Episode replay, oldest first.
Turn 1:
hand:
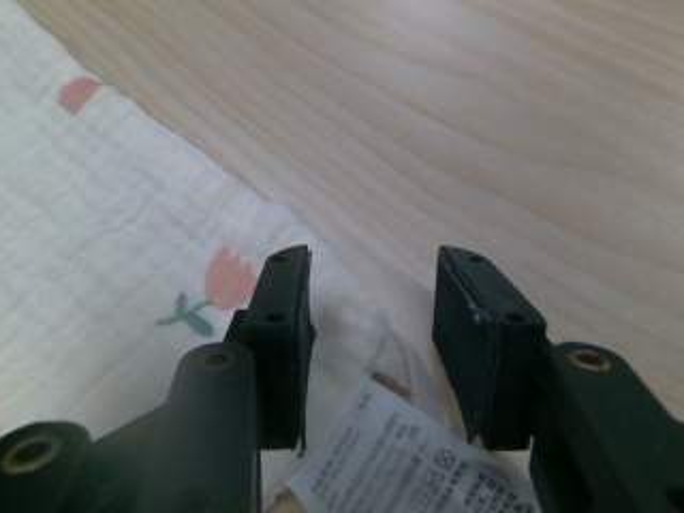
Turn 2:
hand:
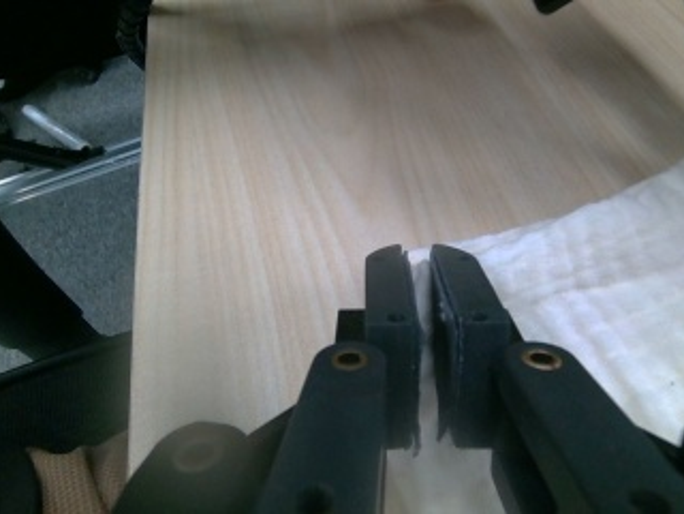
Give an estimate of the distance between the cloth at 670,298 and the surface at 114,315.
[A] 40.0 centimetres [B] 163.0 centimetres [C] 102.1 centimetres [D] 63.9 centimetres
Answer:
C
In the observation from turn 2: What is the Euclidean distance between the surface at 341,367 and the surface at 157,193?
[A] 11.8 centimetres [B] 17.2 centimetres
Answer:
A
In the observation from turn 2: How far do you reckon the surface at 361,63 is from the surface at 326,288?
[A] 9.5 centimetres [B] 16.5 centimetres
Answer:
A
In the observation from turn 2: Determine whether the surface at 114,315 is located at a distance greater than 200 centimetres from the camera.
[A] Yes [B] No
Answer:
B
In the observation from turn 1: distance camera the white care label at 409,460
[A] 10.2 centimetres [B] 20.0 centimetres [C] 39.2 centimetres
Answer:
A
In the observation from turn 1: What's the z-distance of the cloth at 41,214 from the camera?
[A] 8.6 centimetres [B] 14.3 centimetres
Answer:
B
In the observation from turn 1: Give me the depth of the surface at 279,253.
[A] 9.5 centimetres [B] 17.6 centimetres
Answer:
A
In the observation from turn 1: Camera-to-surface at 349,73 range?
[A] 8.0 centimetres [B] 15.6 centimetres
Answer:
B
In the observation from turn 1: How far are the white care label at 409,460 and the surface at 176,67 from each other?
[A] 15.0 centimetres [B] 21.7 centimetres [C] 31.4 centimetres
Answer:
A
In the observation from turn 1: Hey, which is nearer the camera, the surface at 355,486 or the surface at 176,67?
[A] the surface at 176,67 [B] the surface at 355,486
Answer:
B
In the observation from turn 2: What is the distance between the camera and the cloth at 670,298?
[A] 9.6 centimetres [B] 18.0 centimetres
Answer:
A
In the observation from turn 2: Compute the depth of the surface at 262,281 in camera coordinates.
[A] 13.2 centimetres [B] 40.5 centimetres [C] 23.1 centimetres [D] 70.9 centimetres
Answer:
A
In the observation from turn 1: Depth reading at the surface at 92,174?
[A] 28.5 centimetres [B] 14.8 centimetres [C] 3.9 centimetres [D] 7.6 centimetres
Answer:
B
